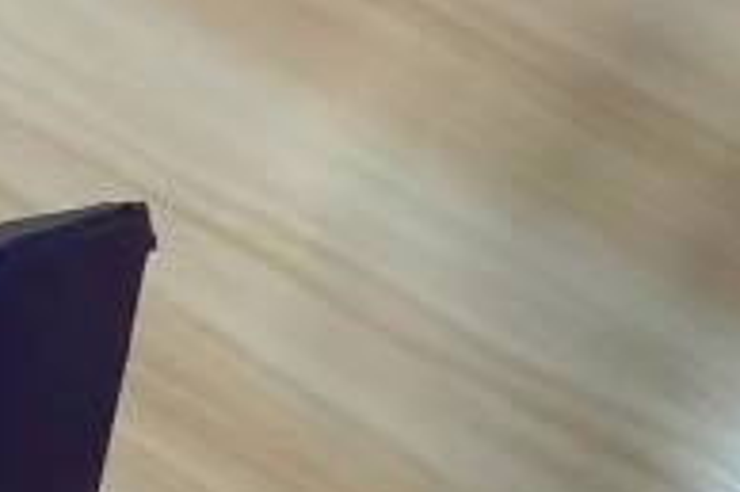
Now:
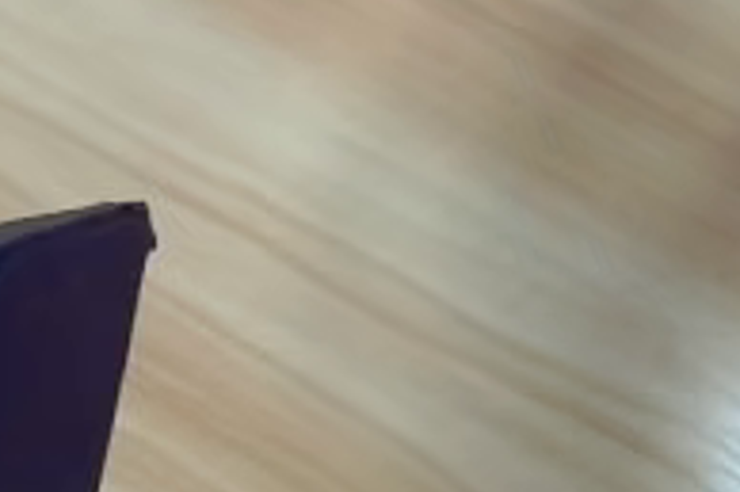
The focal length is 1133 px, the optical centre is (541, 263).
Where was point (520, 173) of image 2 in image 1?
[530, 201]
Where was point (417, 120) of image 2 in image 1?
[431, 149]
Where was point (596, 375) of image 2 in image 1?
[603, 395]
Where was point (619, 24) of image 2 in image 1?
[626, 60]
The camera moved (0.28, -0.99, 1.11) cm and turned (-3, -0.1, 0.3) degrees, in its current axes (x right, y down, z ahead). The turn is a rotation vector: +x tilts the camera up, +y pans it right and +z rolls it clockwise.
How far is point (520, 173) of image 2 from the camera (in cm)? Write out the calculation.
Same point in image 1: (530, 201)
Lens distortion: small
Corrected for the turn = (530, 201) rotated by (3, 0.1, -0.3) degrees = (531, 141)
Shift in y = 141 − 173 = -32 px
Pixels from centre = 141 − 263 = -122 px
Depth = (focal length × move down − pixels from centre × move ahead) ÷ shift = (1133 × (-0.99) − (-122) × 1.11) ÷ (-32) = (-1121.67 − (-135.42)) ÷ (-32) = -986.25 ÷ (-32) = 30.8 cm
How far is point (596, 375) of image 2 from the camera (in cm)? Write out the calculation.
Same point in image 1: (603, 395)
Lens distortion: small
Corrected for the turn = (603, 395) rotated by (3, 0.1, -0.3) degrees = (605, 335)
Shift in y = 335 − 375 = -40 px
Pixels from centre = 335 − 263 = 72 px
Depth = (focal length × move down − pixels from centre × move ahead) ÷ shift = (1133 × (-0.99) − 72 × 1.11) ÷ (-40) = (-1121.67 − 79.92) ÷ (-40) = -1201.59 ÷ (-40) = 30.0 cm
